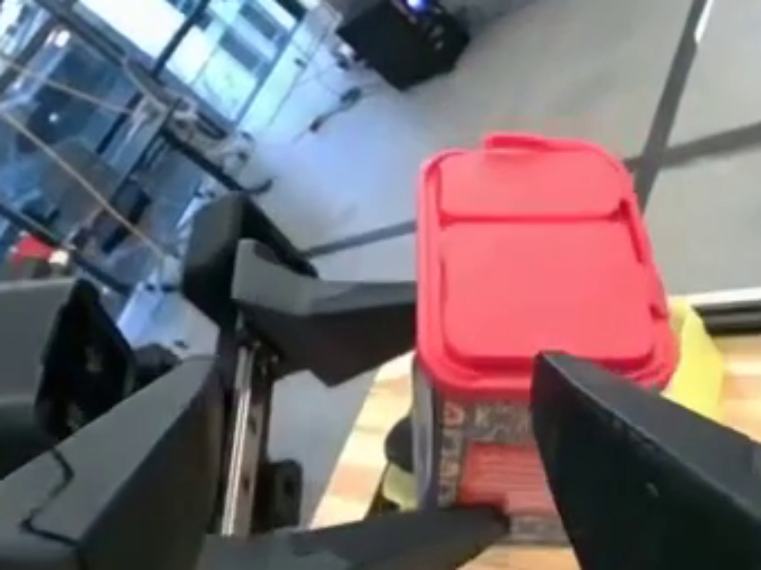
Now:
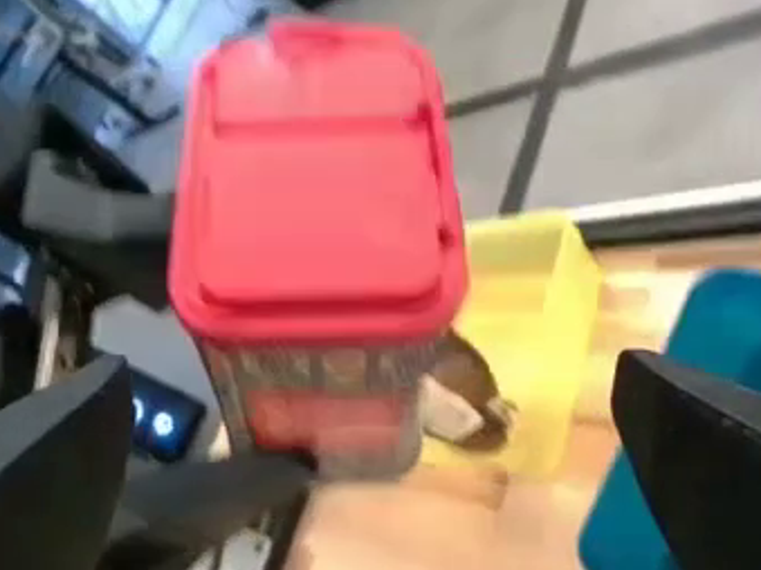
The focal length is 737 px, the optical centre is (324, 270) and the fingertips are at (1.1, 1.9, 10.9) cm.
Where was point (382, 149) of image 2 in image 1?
[593, 239]
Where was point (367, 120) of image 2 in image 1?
[577, 215]
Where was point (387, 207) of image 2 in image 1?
[603, 287]
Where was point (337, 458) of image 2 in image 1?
[524, 521]
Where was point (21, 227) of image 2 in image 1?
[226, 301]
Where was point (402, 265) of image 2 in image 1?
[622, 335]
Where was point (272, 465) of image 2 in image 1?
[476, 524]
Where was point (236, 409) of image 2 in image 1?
[456, 461]
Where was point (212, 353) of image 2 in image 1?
[447, 406]
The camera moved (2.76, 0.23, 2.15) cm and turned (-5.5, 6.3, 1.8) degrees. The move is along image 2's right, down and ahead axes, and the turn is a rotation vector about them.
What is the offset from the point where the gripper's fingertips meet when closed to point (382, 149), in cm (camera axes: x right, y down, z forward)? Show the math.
Same point in image 1: (593, 239)
Lens distortion: small
Corrected for the turn = (593, 239) rotated by (5.5, -6.3, -1.8) degrees = (504, 163)
Disparity in x = 504 - 382 = 122 px
Pixels from centre = 504 - 324 = 180 px
Depth = (focal length * move right - pixels from centre * move ahead) / disparity = (737 * 2.76 - 180 * 2.15) / 122 = (2034.12 - 387) / 122 = 1647.12 / 122 = 13.5 cm
Right of the camera = (x - centre x) * depth / focal length = (382 - 324) * 13.5 / 737 = 1.1 cm
Down from the camera = (y - centre y) * depth / focal length = (149 - 270) * 13.5 / 737 = -2.2 cm
Offset = (right, down, depth) - fingertips = (1.1, -2.2, 13.5) - (1.1, 1.9, 10.9) = (0.0, -4.1, 2.6) cm
Between the fingers? no
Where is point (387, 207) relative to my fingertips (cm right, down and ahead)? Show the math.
Same point in image 1: (603, 287)
Lens distortion: small
Corrected for the turn = (603, 287) rotated by (5.5, -6.3, -1.8) degrees = (514, 209)
Disparity in x = 514 - 387 = 127 px
Pixels from centre = 514 - 324 = 190 px
Depth = (focal length * move right - pixels from centre * move ahead) / disparity = (737 * 2.76 - 190 * 2.15) / 127 = (2034.12 - 408.5) / 127 = 1625.62 / 127 = 12.8 cm
Right of the camera = (x - centre x) * depth / focal length = (387 - 324) * 12.8 / 737 = 1.1 cm
Down from the camera = (y - centre y) * depth / focal length = (207 - 270) * 12.8 / 737 = -1.1 cm
Offset = (right, down, depth) - fingertips = (1.1, -1.1, 12.8) - (1.1, 1.9, 10.9) = (0.0, -3.0, 1.9) cm
Between the fingers? no
